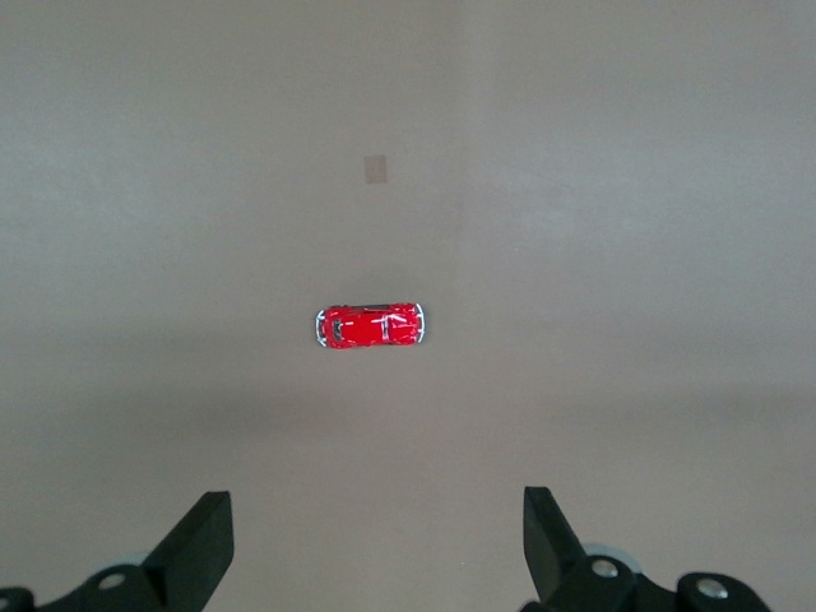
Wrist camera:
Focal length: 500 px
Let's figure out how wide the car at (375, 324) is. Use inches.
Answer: Around 1.7 inches across.
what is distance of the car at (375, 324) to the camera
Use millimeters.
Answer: It's 526 millimeters away.
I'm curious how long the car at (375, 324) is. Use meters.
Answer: around 0.119 meters
